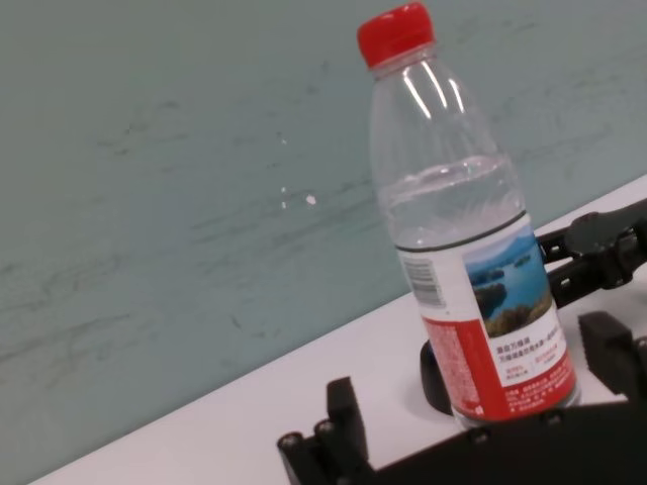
Between the surface at (240, 36) and the bottle located at (455, 232), the nearer to the camera turns out to be the bottle located at (455, 232).
Of the surface at (105, 176) and the surface at (597, 441), the camera is closer to the surface at (597, 441).
The 3D distance between the bottle located at (455, 232) and the surface at (597, 441) comes to 5.6 inches.
Looking through the camera, the surface at (363, 257) is about 23.1 inches away.
